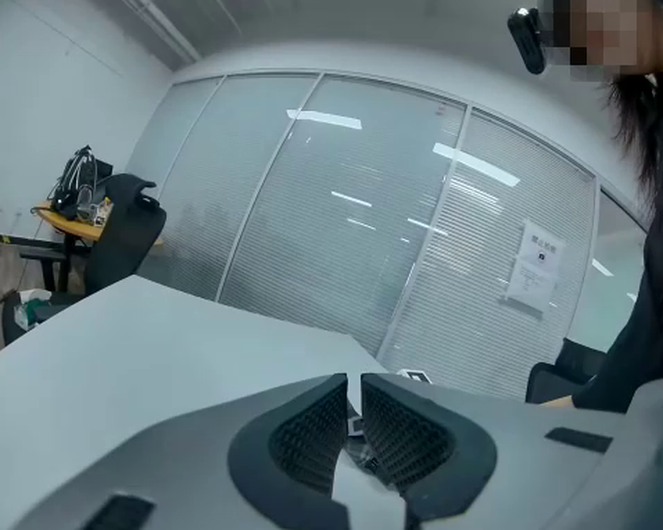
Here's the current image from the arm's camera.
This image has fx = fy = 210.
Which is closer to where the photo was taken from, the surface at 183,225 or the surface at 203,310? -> The surface at 203,310
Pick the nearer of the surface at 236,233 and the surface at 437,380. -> The surface at 437,380
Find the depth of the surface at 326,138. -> Approx. 1.25 m
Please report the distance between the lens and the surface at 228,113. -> Approx. 1.49 m
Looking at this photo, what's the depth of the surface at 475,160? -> Approx. 1.02 m
